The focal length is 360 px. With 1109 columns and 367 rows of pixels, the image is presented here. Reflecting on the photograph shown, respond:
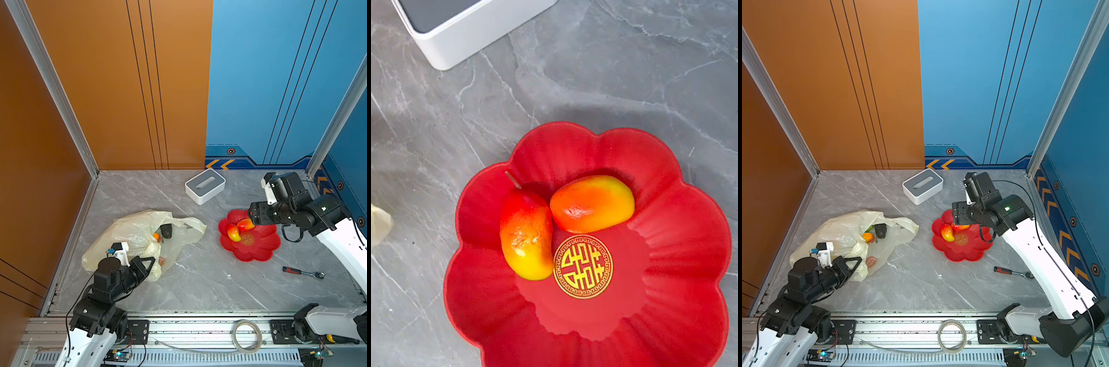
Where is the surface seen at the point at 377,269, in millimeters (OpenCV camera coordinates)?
(-193, 88, 374)

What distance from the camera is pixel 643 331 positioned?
33.4cm

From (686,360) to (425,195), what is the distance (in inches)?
11.71

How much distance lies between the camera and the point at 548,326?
35.0cm

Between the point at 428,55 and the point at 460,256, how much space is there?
0.706 feet

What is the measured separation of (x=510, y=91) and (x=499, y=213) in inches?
5.53

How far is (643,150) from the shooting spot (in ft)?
1.14

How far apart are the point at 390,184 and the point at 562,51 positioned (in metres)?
0.24

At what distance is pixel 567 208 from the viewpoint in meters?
0.34

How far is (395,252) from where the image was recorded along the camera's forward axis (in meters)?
0.38

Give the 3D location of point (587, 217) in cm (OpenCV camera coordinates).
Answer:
(3.0, 3.1, 33.4)

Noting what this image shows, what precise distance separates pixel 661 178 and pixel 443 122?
246 mm

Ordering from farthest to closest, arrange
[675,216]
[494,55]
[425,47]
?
[494,55], [425,47], [675,216]

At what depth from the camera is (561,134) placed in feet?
1.16

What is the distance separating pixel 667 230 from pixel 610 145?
9.4cm

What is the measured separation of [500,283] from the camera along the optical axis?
0.35 m

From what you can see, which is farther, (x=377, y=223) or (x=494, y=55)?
(x=494, y=55)

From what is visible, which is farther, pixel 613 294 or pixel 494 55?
pixel 494 55

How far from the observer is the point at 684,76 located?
409mm

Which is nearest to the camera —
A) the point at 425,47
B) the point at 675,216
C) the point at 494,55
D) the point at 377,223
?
the point at 377,223

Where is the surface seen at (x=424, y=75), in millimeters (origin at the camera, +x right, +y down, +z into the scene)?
(-157, -120, 426)

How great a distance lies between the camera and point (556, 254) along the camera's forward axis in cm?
36.6

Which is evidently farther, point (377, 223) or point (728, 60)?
point (728, 60)
